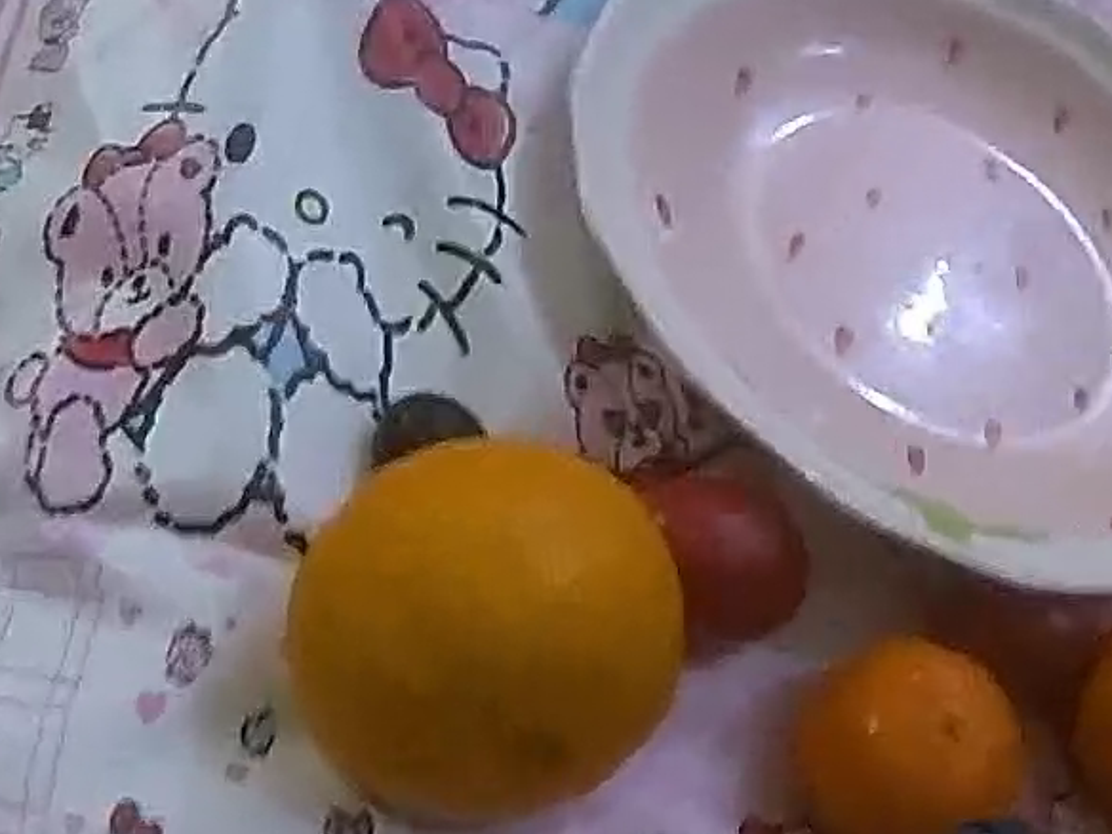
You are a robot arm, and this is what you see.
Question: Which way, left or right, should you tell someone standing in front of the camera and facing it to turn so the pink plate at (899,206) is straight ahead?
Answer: left

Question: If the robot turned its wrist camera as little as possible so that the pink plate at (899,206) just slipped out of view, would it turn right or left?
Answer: left

